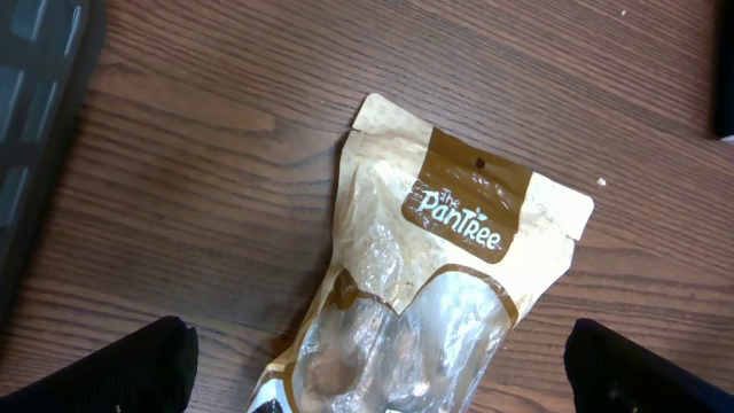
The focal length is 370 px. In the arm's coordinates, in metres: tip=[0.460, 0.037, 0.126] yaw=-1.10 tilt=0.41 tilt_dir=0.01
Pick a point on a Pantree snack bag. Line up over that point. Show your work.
Pantree snack bag: pixel (447, 288)
Where the gripper would land: (324, 244)
Offset right in the picture ≈ 0.067 m
Offset up in the picture ≈ -0.022 m
Picture right, in the arm's axes = (cos(yaw), sin(yaw)) = (cos(-1.10), sin(-1.10)) = (0.454, -0.891)
Picture up, in the arm's axes = (-sin(yaw), cos(yaw)) = (0.891, 0.454)
Move = offset right · picture right + offset up · picture up = 0.067 · (0.454, -0.891) + (-0.022) · (0.891, 0.454) = (0.011, -0.070) m
Goal = tip + move = (0.460, 0.037) + (0.011, -0.070) = (0.471, -0.033) m
Length of the move = √(0.011² + (-0.070)²) = 0.071 m
Lined up already (within 0.02 m)? 0.071 ≥ 0.02, so no
